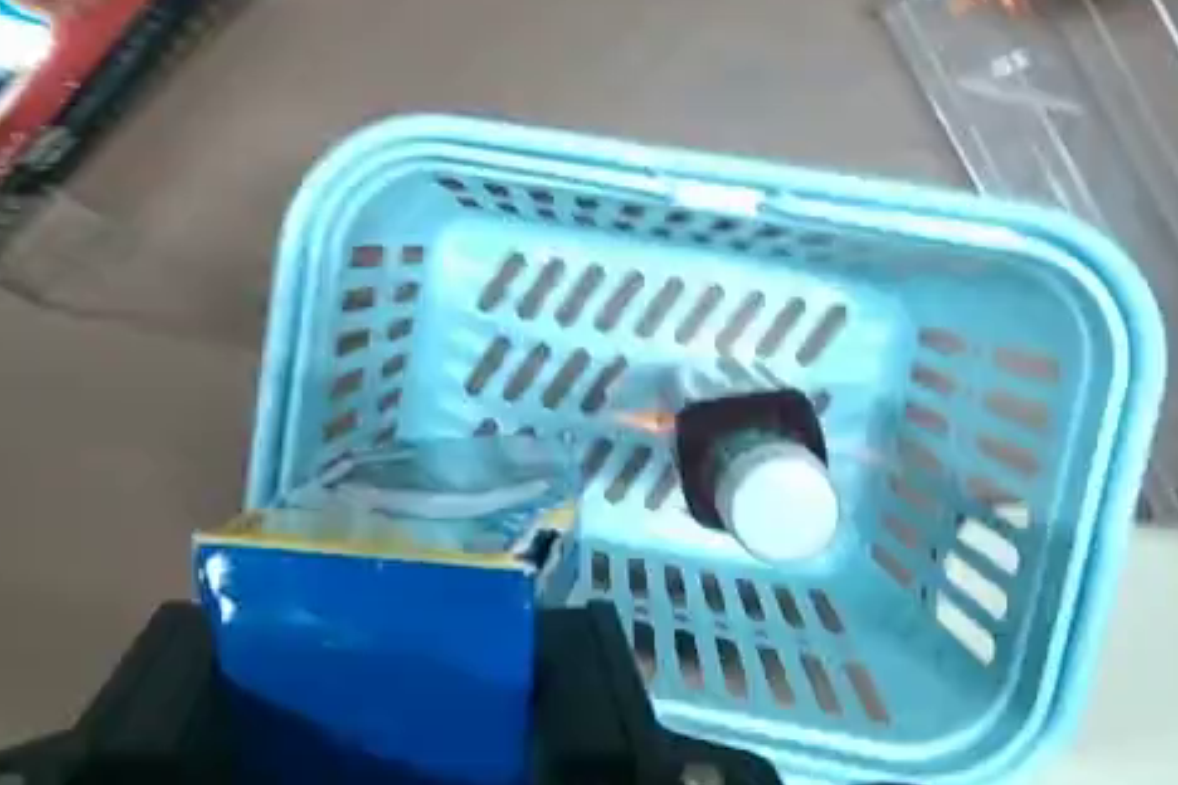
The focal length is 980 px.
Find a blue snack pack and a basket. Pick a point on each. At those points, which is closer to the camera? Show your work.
Blue snack pack: pixel (373, 602), depth ≈ 12.1 cm
Basket: pixel (484, 275), depth ≈ 54.2 cm
Comparison: 12.1 < 54.2
Closer to the camera: blue snack pack
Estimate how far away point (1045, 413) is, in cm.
37.7
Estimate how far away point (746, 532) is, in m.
0.336
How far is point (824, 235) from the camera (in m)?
0.379
